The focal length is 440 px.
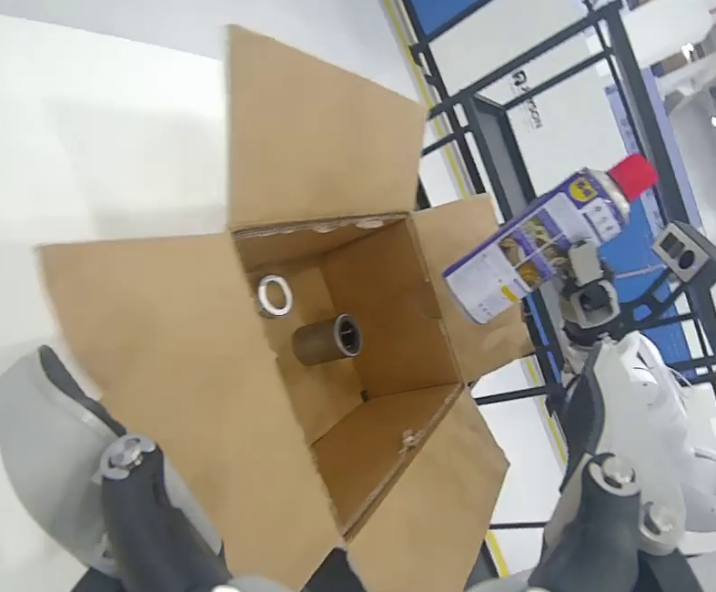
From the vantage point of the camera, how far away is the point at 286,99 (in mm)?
302

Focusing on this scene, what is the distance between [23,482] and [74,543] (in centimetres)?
1.5

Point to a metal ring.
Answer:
(273, 295)

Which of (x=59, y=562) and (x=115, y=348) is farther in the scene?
(x=59, y=562)

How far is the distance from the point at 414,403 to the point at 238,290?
31.5 centimetres

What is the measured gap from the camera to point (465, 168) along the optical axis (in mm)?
3241

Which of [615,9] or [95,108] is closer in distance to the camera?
[95,108]

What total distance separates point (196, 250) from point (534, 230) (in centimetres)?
26.8

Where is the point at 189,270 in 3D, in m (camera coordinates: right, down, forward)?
(-0.095, -0.014, 0.252)

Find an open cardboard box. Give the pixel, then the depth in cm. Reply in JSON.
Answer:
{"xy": [186, 353], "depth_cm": 23.5}

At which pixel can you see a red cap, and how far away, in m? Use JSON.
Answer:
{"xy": [633, 176], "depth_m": 0.347}

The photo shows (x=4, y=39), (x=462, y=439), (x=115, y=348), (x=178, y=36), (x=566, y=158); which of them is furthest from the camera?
(x=566, y=158)

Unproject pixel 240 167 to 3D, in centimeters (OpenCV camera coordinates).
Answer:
(-7.4, -8.1, 28.3)

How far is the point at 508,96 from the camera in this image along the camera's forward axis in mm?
2983

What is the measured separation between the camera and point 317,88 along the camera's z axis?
328 mm

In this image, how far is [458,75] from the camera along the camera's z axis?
315.5 cm

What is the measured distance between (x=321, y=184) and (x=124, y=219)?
18.8cm

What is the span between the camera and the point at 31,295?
32.7 cm

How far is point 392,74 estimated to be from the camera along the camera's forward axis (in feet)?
9.115

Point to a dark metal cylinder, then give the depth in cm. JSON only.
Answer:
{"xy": [331, 339], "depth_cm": 49.9}

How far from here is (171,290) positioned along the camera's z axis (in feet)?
0.780
